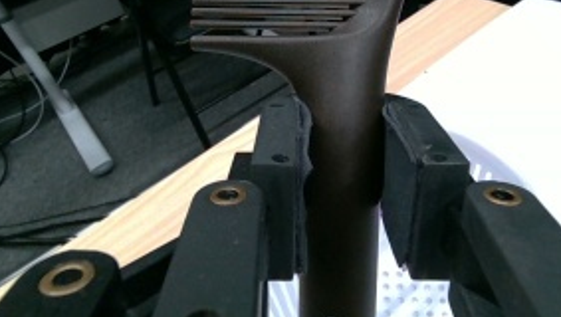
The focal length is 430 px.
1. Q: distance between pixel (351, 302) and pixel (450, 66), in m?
I'd say 0.348 metres.
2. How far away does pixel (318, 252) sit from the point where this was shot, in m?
Roughly 0.104 metres from the viewpoint.
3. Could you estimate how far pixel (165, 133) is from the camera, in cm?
139.1 centimetres.
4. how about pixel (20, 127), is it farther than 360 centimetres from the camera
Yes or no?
No
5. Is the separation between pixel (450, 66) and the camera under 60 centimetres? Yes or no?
Yes
